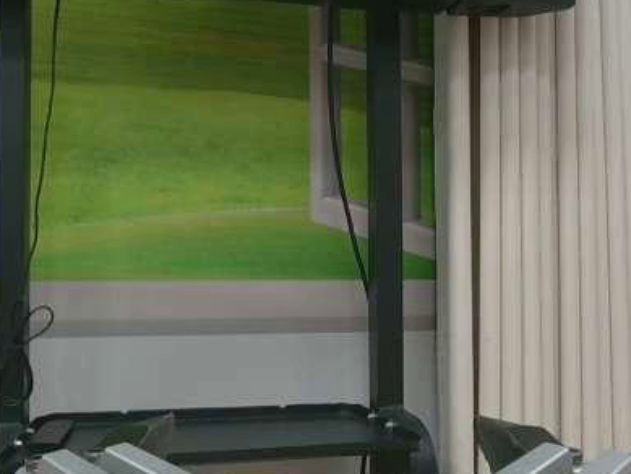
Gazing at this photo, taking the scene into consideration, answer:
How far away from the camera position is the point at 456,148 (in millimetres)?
954

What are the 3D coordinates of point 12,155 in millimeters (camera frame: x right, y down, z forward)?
(-391, -105, 812)

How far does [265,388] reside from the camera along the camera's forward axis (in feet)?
3.26

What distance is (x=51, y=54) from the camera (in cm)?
96.1

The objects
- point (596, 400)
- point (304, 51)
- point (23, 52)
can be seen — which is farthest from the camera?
point (304, 51)

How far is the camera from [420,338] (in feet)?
3.44

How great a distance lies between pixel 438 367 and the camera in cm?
98.4

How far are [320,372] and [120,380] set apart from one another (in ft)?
1.02

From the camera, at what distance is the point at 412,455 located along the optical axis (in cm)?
79.0

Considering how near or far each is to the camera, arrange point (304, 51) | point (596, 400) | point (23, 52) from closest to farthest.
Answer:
point (23, 52), point (596, 400), point (304, 51)

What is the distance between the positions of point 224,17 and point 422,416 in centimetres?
71.2

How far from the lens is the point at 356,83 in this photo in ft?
3.47

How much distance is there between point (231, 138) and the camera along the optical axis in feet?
3.31

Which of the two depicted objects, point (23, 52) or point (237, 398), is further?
point (237, 398)

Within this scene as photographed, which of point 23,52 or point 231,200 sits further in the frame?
point 231,200

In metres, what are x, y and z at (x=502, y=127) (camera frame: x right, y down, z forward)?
(0.273, -0.159, 0.957)

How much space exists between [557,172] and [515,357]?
0.936 ft

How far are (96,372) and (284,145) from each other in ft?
1.51

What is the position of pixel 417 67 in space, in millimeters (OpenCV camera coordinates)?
(168, -278, 1080)

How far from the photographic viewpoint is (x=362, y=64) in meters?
1.06

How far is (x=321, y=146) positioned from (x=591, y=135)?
0.41 metres

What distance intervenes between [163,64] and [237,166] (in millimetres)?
194

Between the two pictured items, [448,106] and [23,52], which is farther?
[448,106]
